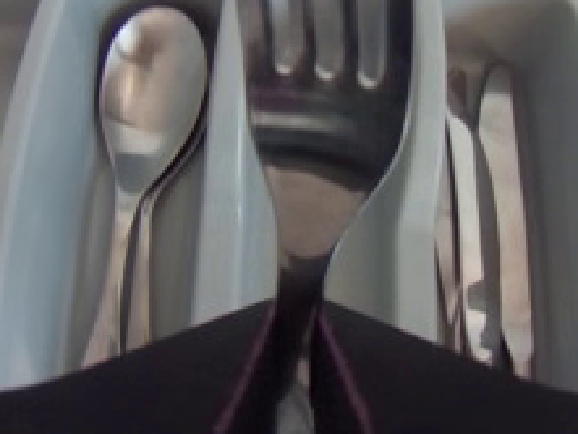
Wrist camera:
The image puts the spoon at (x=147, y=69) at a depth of 0.21 meters.
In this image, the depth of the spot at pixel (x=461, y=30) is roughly 0.23 meters.
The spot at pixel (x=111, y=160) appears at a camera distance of 0.22 meters.
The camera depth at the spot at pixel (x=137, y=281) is 0.21 meters.
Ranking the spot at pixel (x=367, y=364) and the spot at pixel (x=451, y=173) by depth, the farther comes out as the spot at pixel (x=451, y=173).
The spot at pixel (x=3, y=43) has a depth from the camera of 0.23 meters.
